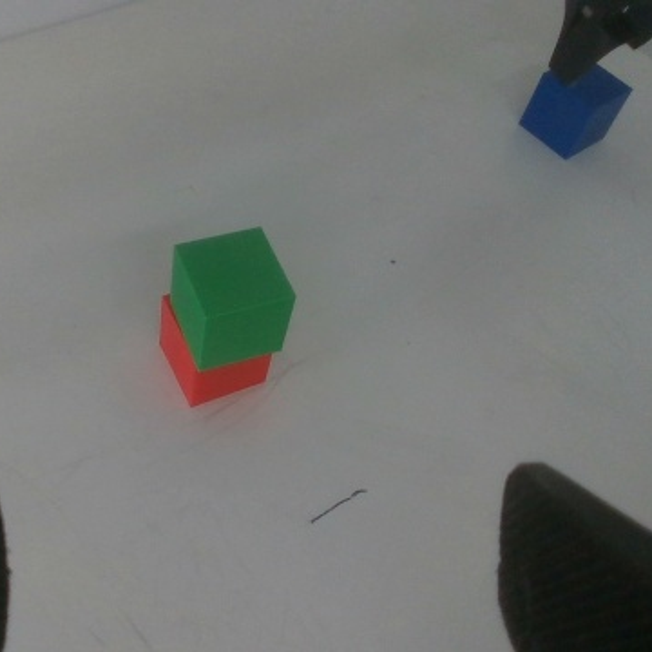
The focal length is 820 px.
Question: If a photographer sorted just the green cube located at (230, 292) and the blue cube located at (573, 109) into near and far layers, would the green cube located at (230, 292) go in the background or the foreground?
Answer: the foreground

Question: A tool is carried from the blue cube located at (573, 109) straight over to the green cube located at (230, 292). Does it head right or left in the picture?
Answer: left

Question: If you reflected this image in a mirror held along its bottom edge, would the reflection show the green cube located at (230, 292) to the right or left of the blue cube located at (573, 109)?
Answer: left

Question: If the blue cube located at (573, 109) were picked up and set down right beside the green cube located at (230, 292), would it have moved mostly toward the camera or away from the camera?
Answer: toward the camera

